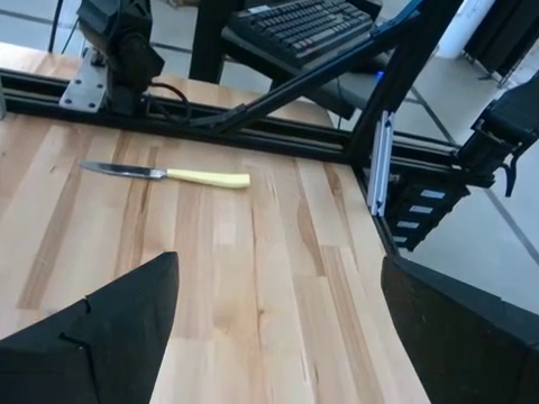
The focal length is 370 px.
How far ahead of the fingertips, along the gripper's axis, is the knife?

36.3 centimetres

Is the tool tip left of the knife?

no

